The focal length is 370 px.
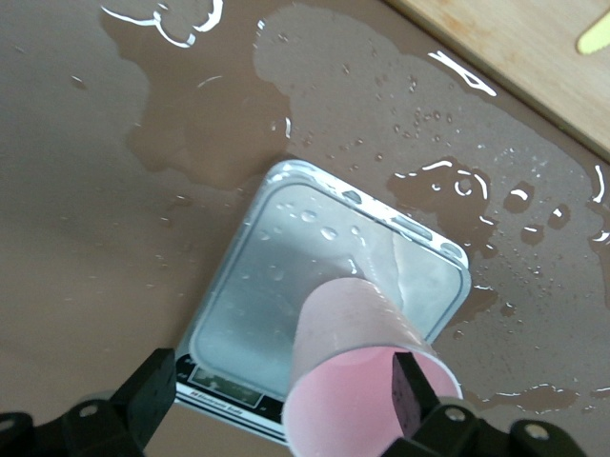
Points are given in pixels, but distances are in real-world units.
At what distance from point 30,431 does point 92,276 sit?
0.603 ft

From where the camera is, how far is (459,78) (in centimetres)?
22.7

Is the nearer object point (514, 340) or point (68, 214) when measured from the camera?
point (68, 214)

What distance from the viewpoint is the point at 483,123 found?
0.24 meters

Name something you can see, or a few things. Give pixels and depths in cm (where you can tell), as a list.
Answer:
- smooth pale plastic pink cup [348,352]
- brushed-metal scale [285,285]: 22.5 cm

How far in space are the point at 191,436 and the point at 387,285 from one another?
0.22 metres

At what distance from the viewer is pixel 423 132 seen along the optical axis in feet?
0.78

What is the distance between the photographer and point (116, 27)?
21.4cm

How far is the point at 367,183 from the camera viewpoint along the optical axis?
0.25 m

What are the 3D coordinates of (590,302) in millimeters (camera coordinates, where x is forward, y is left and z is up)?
(281, -216, -54)

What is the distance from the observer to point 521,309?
0.922 feet

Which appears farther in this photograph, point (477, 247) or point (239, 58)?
point (477, 247)

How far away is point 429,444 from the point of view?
0.09m

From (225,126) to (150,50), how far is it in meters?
0.06

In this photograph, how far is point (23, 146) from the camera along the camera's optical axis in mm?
234

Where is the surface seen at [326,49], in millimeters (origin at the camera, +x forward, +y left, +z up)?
(220, -11, 109)

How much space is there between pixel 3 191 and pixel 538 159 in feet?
1.17

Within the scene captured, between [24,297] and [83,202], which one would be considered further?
[24,297]
